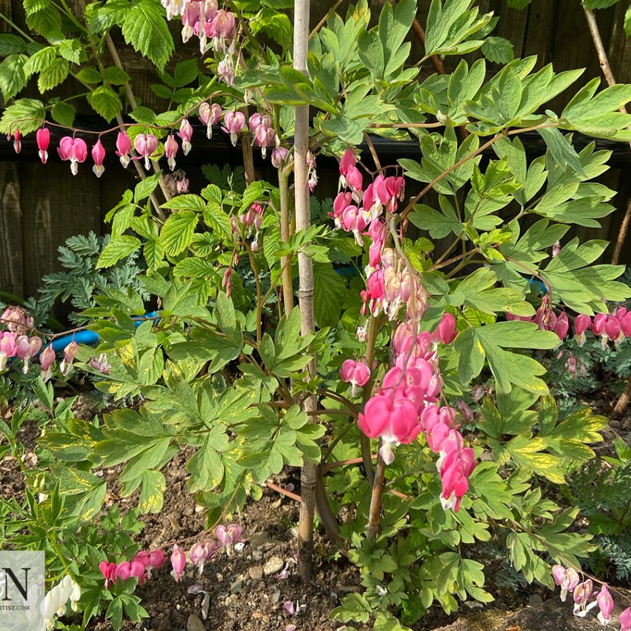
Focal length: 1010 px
- viewer distance to the pink bleeding heart flower at (456,476): 21.1 inches.
- distance camera to the spot at (547,54): 43.4 inches.
- nearer of the blue garden hose at (93,336) and the serrated green leaf at (148,30): The serrated green leaf.
- lens-to-spot at (575,58) distance: 43.8 inches.
- Euclidean distance the pink bleeding heart flower at (456,476) to the blue garden hose at (93,336): 20.0 inches.
